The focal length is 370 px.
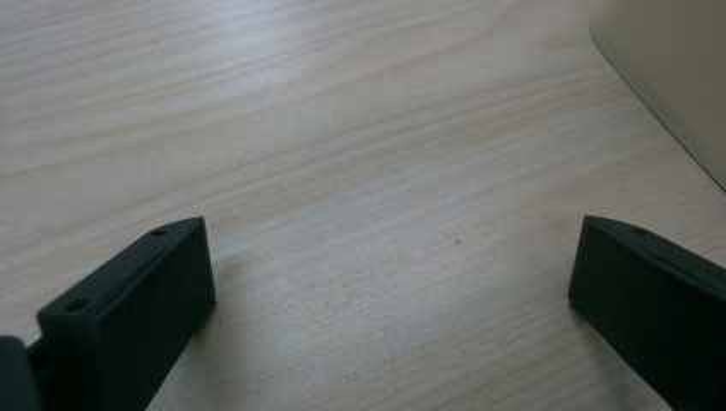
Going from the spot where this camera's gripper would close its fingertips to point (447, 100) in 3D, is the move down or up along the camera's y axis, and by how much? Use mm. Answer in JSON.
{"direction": "up", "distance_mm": 47}

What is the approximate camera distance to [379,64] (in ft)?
0.495

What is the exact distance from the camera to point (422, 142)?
13.3 centimetres

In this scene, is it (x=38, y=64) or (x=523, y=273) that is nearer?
(x=523, y=273)

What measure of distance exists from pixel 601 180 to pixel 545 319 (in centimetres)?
5.4

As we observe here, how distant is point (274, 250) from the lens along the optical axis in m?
0.113

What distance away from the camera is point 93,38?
155 millimetres

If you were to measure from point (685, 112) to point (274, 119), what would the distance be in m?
0.143

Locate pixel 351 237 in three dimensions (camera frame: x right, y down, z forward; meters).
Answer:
(-0.003, 0.010, 0.116)

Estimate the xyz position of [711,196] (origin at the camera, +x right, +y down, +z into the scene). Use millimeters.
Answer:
(114, -3, 120)

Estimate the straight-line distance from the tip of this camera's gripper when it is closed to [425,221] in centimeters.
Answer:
1.2

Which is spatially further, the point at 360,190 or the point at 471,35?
the point at 471,35

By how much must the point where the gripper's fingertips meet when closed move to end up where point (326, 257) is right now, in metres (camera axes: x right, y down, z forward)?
(-0.021, 0.009, 0.000)

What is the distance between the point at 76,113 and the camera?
0.451 feet

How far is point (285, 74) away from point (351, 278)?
8.7cm

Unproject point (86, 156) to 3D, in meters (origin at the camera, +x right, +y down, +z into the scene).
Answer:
(-0.096, -0.017, 0.129)

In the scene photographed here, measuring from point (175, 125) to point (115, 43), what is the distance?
0.182ft

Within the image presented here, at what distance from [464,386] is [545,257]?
0.046 meters

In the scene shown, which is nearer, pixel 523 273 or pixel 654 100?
pixel 523 273

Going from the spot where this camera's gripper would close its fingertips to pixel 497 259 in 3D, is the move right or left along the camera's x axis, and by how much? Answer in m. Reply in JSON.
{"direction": "right", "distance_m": 0.031}

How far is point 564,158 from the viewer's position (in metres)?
0.129

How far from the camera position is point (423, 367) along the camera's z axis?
9.8cm

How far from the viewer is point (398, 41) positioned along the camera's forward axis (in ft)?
0.516

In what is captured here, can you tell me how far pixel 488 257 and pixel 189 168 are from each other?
0.338ft

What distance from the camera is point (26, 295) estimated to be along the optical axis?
10.5 cm
